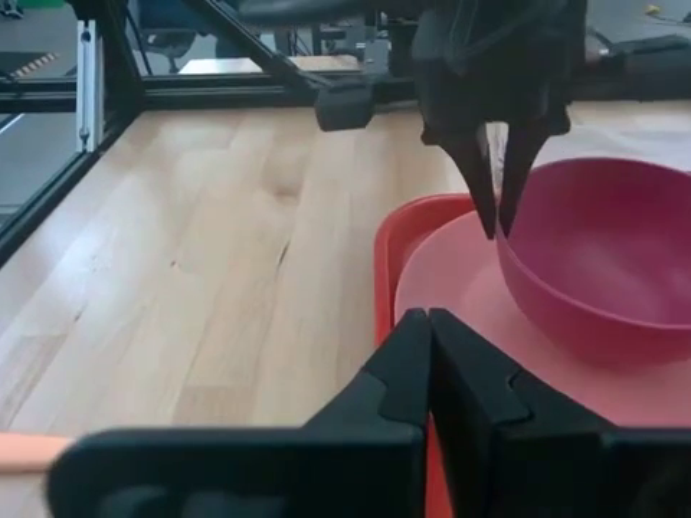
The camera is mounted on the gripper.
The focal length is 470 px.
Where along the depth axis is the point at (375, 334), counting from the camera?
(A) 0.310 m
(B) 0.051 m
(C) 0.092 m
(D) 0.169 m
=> (A) 0.310 m
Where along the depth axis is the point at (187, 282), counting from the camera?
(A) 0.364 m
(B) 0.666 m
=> (A) 0.364 m
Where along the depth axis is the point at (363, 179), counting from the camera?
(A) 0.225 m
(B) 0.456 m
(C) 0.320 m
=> (B) 0.456 m
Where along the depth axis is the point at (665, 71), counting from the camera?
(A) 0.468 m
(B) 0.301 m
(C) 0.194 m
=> (C) 0.194 m
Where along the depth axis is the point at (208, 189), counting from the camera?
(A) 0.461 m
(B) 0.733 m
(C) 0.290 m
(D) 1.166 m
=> (A) 0.461 m
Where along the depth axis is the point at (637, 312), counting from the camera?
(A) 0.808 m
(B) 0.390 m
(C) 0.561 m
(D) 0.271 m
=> (D) 0.271 m
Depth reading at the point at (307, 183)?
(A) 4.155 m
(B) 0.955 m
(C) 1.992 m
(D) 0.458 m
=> (D) 0.458 m
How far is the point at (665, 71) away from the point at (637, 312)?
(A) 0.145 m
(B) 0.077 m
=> (A) 0.145 m
